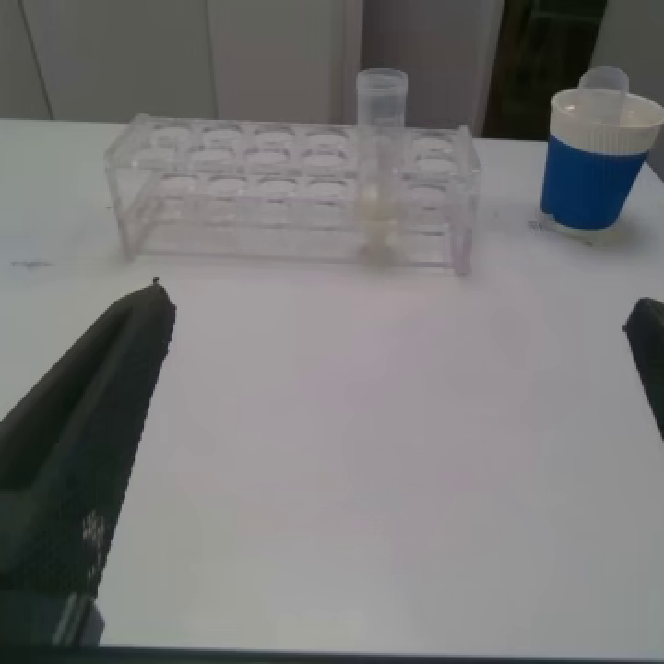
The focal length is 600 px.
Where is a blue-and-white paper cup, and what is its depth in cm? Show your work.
Pixel: (598, 146)
Opposite edges: (548, 156), (641, 166)
Size in the image = sqrt((641 - 548)^2 + (166 - 156)^2) = 94 px
Actual size ≈ 6.4 cm
Depth = focal length * actual size / size in the image = 600 * 6.4 / 94 = 40.9 cm
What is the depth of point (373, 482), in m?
0.281
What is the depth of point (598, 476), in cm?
28.6
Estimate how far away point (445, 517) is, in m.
0.267
